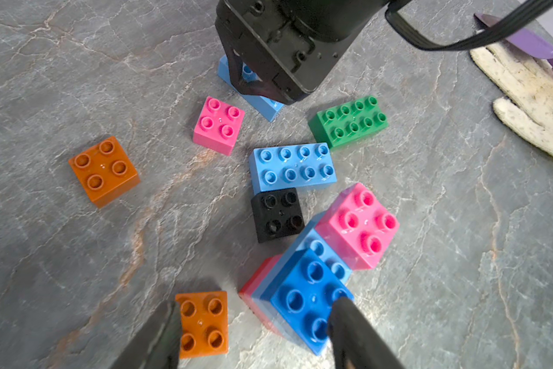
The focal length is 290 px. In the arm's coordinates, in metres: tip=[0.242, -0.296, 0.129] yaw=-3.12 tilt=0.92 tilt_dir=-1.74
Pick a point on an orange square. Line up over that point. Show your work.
Orange square: at (104, 169)
Going straight down, the gripper lands at: (213, 306)
Gap right in the image ≈ -0.075 m
Gap up in the image ≈ 0.076 m
Image right, in the arm's axes = (cos(yaw), sin(yaw)) = (cos(-3.12), sin(-3.12)) = (-1.000, -0.022)
Image up, in the arm's axes = (-sin(yaw), cos(yaw)) = (0.022, -1.000)
Move = gap right · image right + gap up · image up = -0.075 · (-1.000, -0.022) + 0.076 · (0.022, -1.000) = (0.077, -0.074) m
Target = tip + move = (0.242, -0.296) + (0.077, -0.074) = (0.319, -0.370) m
Length of the move = √(0.077² + (-0.074)²) = 0.107 m
Already lined up (within 0.02 m)? 0.107 ≥ 0.02, so no
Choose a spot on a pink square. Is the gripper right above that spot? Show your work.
Pink square: at (358, 227)
Going straight down, the gripper lands at: (213, 306)
Gap right in the image ≈ 0.066 m
Gap up in the image ≈ 0.036 m
Image right, in the arm's axes = (cos(yaw), sin(yaw)) = (cos(-3.12), sin(-3.12)) = (-1.000, -0.022)
Image up, in the arm's axes = (-sin(yaw), cos(yaw)) = (0.022, -1.000)
Move = gap right · image right + gap up · image up = 0.066 · (-1.000, -0.022) + 0.036 · (0.022, -1.000) = (-0.065, -0.037) m
Target = tip + move = (0.242, -0.296) + (-0.065, -0.037) = (0.177, -0.333) m
Length of the move = √((-0.065)² + (-0.037)²) = 0.075 m
Lined up (within 0.02 m)? 0.075 ≥ 0.02, so no
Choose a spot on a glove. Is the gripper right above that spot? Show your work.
Glove: at (543, 115)
Going straight down, the gripper lands at: (213, 306)
Gap right in the image ≈ 0.384 m
Gap up in the image ≈ 0.186 m
Image right, in the arm's axes = (cos(yaw), sin(yaw)) = (cos(-3.12), sin(-3.12)) = (-1.000, -0.022)
Image up, in the arm's axes = (-sin(yaw), cos(yaw)) = (0.022, -1.000)
Move = gap right · image right + gap up · image up = 0.384 · (-1.000, -0.022) + 0.186 · (0.022, -1.000) = (-0.380, -0.194) m
Target = tip + move = (0.242, -0.296) + (-0.380, -0.194) = (-0.138, -0.490) m
Length of the move = √((-0.380)² + (-0.194)²) = 0.427 m
Lined up (within 0.02 m)? 0.427 ≥ 0.02, so no
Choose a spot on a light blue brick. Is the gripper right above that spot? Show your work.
Light blue brick: at (265, 109)
Going straight down, the gripper lands at: (213, 306)
Gap right in the image ≈ 0.038 m
Gap up in the image ≈ 0.138 m
Image right, in the arm's axes = (cos(yaw), sin(yaw)) = (cos(-3.12), sin(-3.12)) = (-1.000, -0.022)
Image up, in the arm's axes = (-sin(yaw), cos(yaw)) = (0.022, -1.000)
Move = gap right · image right + gap up · image up = 0.038 · (-1.000, -0.022) + 0.138 · (0.022, -1.000) = (-0.035, -0.139) m
Target = tip + move = (0.242, -0.296) + (-0.035, -0.139) = (0.207, -0.435) m
Length of the move = √((-0.035)² + (-0.139)²) = 0.143 m
Lined up (within 0.02 m)? 0.143 ≥ 0.02, so no
